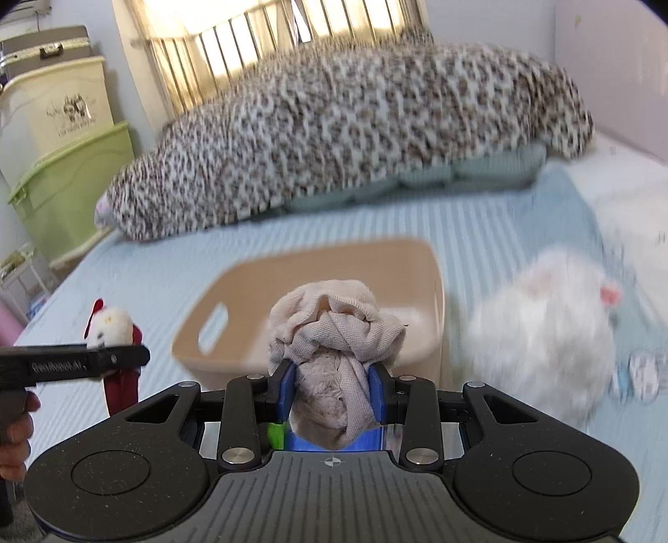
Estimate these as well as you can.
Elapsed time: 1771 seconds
what is distance of the beige rolled cloth @ (x=334, y=334) to the camera
~12.2 cm
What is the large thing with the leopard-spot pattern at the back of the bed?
It looks like a bundled-up blanket or quilt with a leopard print.
What's the distance to pixel (x=575, y=211) from the camera position?
~46.3 cm
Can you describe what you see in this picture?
Your black gripper is holding a bundled beige cloth over a bed with light blue bedding, where there is a tan basket, a fluffy white item and a leopard-print bundle, with storage boxes stacked at the left.
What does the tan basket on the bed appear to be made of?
Plastic
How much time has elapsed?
1771 seconds
How do pixel (x=483, y=150) and the fluffy white plush @ (x=543, y=334) compare, which is closer to the camera?
the fluffy white plush @ (x=543, y=334)
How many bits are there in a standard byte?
Eight bits
